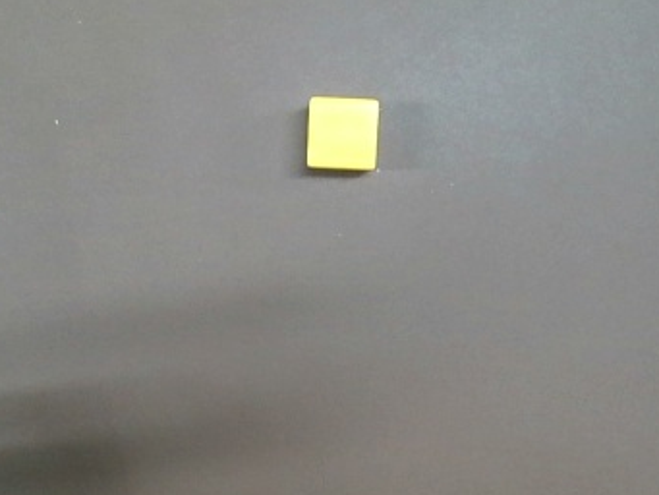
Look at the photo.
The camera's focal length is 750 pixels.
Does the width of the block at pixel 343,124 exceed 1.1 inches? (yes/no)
yes
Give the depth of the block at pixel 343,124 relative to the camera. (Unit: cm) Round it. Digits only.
54
